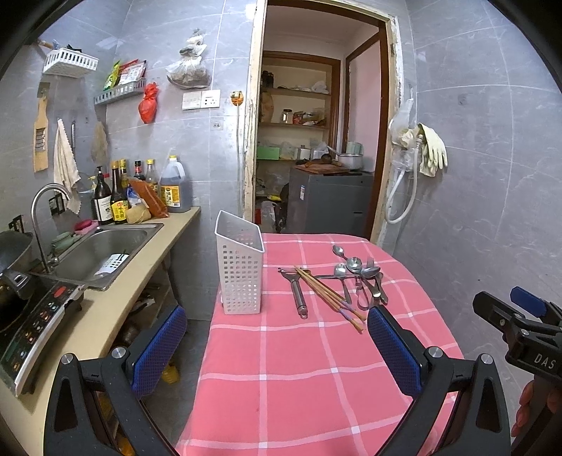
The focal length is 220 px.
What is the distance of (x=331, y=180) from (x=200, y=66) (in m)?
1.025

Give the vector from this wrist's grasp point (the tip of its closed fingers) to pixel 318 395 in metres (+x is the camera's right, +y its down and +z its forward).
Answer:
(0.053, 0.164, 0.099)

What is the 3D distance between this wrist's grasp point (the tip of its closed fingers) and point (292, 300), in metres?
0.320

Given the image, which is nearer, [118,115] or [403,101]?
[118,115]

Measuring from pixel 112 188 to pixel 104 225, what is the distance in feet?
0.544

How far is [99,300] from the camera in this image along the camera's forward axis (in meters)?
0.345

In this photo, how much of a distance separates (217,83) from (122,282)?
86.0cm

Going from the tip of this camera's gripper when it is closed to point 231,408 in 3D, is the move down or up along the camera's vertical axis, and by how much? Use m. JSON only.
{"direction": "down", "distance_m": 0.173}

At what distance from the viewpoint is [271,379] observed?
0.259 meters

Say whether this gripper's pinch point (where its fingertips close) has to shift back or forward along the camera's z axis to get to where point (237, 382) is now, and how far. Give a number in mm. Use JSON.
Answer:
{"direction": "forward", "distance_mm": 119}

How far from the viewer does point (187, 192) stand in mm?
878

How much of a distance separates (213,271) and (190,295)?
238 mm

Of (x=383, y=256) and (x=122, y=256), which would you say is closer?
(x=383, y=256)

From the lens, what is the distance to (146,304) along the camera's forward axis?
32.46 inches

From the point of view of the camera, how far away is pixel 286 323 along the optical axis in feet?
1.223

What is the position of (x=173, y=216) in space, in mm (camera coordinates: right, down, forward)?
(-441, -119, 837)

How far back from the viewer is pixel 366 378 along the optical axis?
0.827ft

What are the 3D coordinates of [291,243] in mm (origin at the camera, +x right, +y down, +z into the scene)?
(42, -3, 640)

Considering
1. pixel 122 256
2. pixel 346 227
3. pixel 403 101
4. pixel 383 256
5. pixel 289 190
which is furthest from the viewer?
pixel 289 190

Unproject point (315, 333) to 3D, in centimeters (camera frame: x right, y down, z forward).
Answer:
(6.6, 15.4, 34.9)

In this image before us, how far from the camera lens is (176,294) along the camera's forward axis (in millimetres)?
1173

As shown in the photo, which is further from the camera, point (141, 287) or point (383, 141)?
point (383, 141)

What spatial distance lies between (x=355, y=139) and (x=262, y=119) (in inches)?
36.56

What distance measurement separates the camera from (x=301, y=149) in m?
2.023

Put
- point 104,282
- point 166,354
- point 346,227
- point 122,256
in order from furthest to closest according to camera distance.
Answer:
point 346,227
point 122,256
point 104,282
point 166,354

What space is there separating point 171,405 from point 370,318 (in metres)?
1.099

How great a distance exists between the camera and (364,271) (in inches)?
20.52
